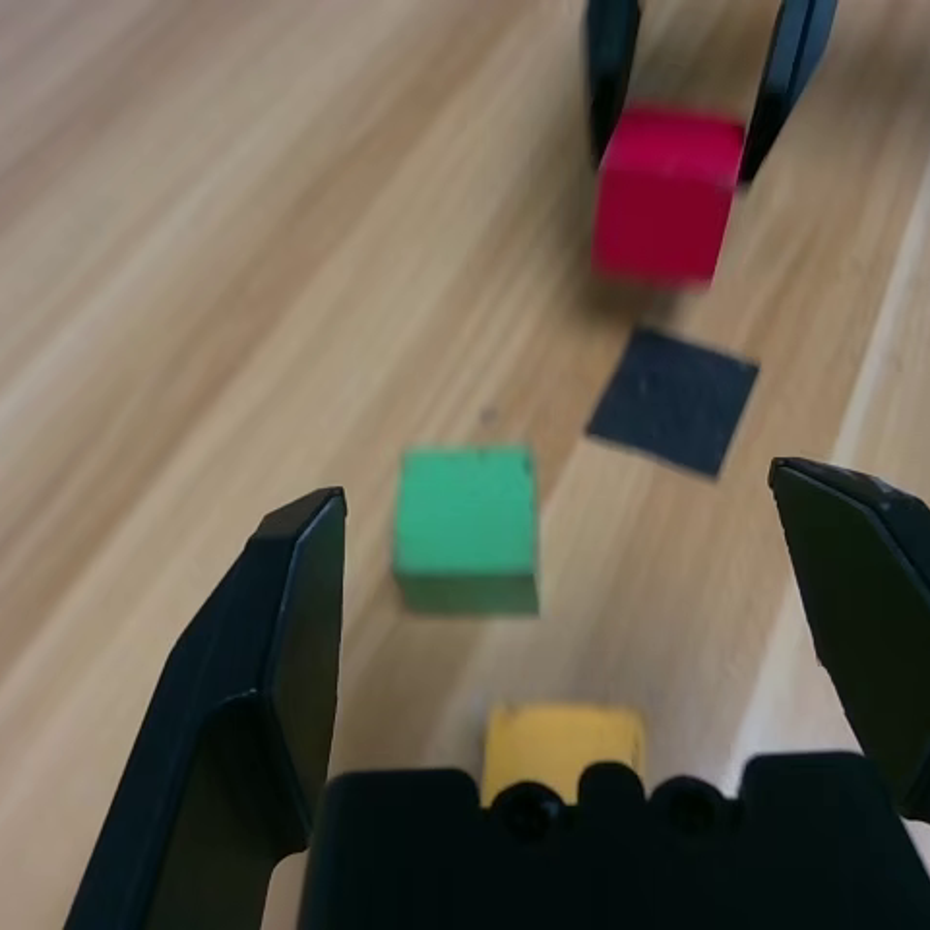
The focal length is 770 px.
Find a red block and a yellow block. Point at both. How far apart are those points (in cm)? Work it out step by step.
Red block: at (671, 163), depth ≈ 22.6 cm
Yellow block: at (547, 744), depth ≈ 18.6 cm
Offset in the image plane ≈ 16.3 cm
Depth offset = 22.6 − 18.6 = 4.0 cm
Distance = √(offset in the image plane² + depth offset²) = √(16.3² + 4.0²) = 16.8 cm
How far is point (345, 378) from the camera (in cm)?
29.4
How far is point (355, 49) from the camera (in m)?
0.40
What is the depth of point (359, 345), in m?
0.30
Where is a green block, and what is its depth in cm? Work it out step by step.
Location: (464, 533)
Edges: (465, 448), (465, 611)
Apparent span = 611 − 448 = 163 px
Real span ≈ 4.9 cm
Distance from the camera = focal length × real span / apparent span = 770 × 4.9 / 163 = 23.1 cm
